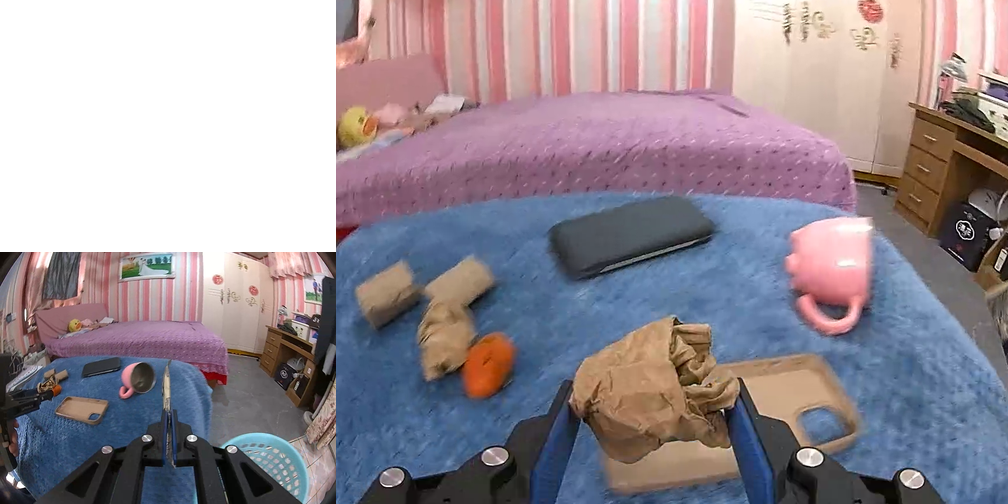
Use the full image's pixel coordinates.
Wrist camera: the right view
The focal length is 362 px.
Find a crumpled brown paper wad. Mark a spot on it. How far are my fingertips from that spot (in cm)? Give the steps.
Where the fingertips would meet: at (649, 394), depth ≈ 13.1 cm
Crumpled brown paper wad: at (651, 396), depth ≈ 9.7 cm
Ahead = object depth − fingertip depth = 9.7 − 13.1 = -3.4 cm
Right of the fingertips ≈ 0.1 cm
Down from the fingertips ≈ -0.8 cm
Straight-line distance = √(ahead² + right² + down²) = √((-3.4)² + 0.1² + (-0.8)²) = 3.5 cm
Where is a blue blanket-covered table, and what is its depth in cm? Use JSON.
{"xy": [360, 454], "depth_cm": 15.6}
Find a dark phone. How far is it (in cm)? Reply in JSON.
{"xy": [631, 236], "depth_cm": 33.4}
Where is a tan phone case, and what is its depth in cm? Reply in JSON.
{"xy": [798, 390], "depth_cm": 21.0}
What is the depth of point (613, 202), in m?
0.397
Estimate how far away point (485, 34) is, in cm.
201.0
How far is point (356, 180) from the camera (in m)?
0.833
